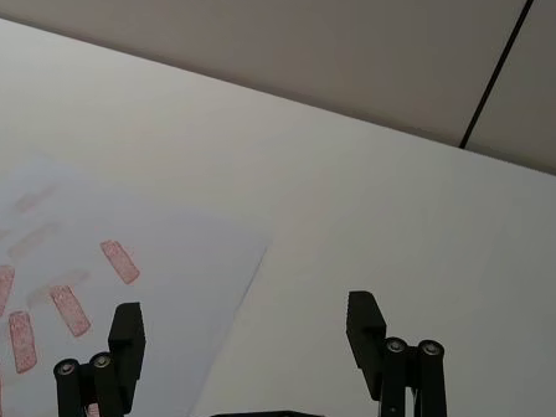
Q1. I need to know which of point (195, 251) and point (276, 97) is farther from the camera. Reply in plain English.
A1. My answer is point (276, 97).

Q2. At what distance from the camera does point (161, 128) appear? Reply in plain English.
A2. Maybe 40.1cm.

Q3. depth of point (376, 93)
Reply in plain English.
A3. 41.1cm, roughly.

